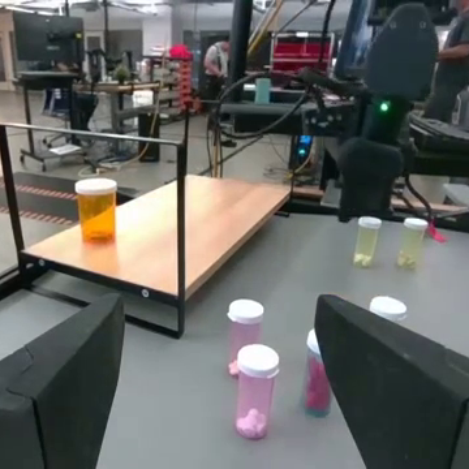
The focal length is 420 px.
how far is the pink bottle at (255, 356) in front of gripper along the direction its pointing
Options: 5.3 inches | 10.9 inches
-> 5.3 inches
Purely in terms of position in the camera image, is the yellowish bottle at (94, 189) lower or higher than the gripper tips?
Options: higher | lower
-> higher
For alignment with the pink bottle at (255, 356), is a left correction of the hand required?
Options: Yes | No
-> No
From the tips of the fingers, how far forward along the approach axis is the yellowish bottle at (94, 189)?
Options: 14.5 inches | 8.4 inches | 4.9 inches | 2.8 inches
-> 14.5 inches
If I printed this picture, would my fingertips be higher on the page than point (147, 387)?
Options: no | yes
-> yes
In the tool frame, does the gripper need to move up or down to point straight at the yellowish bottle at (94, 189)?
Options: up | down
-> down
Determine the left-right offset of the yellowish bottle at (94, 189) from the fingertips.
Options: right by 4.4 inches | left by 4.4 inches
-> left by 4.4 inches
